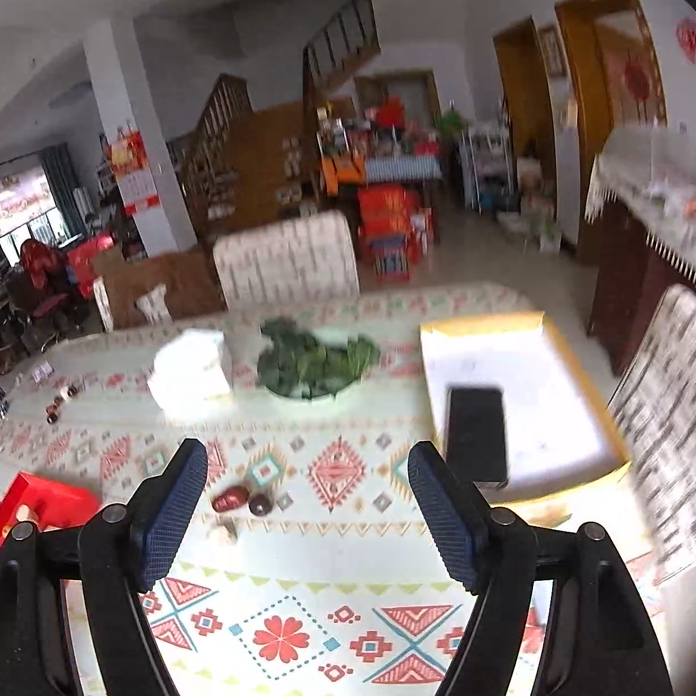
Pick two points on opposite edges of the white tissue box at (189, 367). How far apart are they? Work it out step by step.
True size ~ 12.6 cm
Edges: (174, 338), (207, 402)
Size in the image = sqrt((207 - 174)**2 + (402 - 338)**2) = 72 px
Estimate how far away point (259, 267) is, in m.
1.00
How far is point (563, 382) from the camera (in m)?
0.41
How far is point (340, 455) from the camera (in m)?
0.42
